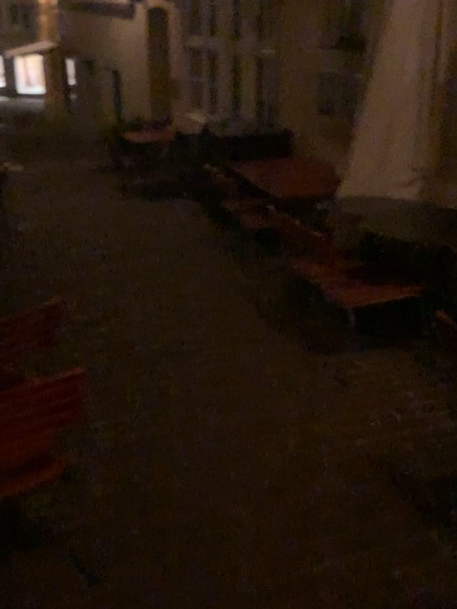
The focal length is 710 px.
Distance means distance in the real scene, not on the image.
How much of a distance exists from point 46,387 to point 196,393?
164 cm

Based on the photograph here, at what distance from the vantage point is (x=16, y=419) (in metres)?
1.92

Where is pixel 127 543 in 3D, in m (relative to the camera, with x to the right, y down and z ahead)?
(-0.34, 0.80, 2.41)

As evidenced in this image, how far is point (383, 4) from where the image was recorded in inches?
165

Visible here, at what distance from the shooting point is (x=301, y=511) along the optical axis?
8.35 feet

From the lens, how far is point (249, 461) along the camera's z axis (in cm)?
288

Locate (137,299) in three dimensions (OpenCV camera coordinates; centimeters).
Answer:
(-63, -4, 493)

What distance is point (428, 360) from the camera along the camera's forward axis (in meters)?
3.68

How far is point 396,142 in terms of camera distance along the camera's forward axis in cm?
434

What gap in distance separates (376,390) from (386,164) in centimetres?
164

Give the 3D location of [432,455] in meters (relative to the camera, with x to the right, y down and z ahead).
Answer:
(0.81, 0.60, 2.84)

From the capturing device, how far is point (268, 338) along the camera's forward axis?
4180mm

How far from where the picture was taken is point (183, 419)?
3.25 meters

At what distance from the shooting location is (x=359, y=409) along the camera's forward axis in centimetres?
325

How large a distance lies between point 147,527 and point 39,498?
0.42m

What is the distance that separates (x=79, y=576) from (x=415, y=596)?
3.37 feet

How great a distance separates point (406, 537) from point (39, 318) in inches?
56.6
